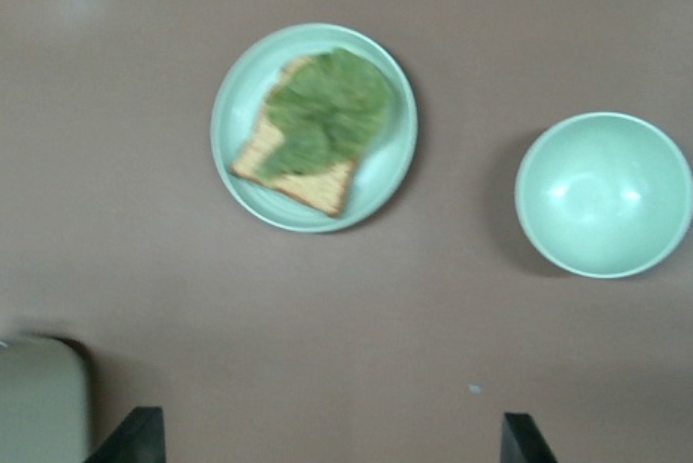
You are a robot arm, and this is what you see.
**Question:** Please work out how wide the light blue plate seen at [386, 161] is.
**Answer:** 19.9 centimetres

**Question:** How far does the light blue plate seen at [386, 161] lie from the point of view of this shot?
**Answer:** 53.7 centimetres

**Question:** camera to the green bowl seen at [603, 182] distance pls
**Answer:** 49.8 centimetres

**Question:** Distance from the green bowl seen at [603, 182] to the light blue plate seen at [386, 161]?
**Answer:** 19.4 centimetres

